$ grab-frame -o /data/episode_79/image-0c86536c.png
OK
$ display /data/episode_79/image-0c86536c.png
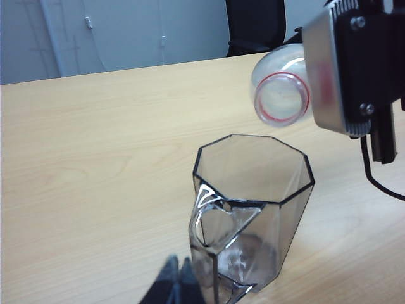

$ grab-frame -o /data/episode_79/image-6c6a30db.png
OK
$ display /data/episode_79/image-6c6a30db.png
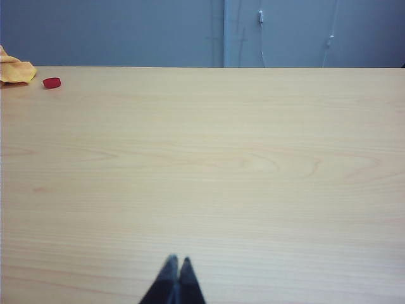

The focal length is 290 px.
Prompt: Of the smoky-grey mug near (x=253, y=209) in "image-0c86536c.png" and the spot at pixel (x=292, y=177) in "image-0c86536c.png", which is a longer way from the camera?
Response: The spot at pixel (x=292, y=177) in "image-0c86536c.png" sits farther back.

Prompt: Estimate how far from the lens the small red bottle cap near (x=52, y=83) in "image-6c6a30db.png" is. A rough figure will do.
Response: 60 cm, roughly.

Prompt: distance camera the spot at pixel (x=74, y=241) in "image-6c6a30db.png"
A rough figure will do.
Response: Estimated at 27 cm.

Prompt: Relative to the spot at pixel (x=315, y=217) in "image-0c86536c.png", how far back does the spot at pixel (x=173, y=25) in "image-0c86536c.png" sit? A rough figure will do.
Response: 152 cm.

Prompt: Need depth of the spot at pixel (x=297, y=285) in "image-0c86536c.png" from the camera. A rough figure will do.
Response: Estimated at 23 cm.

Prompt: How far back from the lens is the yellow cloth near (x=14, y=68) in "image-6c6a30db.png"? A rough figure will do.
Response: Maybe 62 cm.

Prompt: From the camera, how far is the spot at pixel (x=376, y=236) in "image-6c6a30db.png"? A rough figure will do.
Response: 27 cm, roughly.

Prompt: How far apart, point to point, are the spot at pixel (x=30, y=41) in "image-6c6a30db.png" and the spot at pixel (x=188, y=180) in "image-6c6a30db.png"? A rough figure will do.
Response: Approximately 200 cm.

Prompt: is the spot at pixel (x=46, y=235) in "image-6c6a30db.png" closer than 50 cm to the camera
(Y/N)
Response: Y

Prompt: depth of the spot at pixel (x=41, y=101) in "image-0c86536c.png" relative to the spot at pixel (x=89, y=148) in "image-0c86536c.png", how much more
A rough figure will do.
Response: Approximately 13 cm.

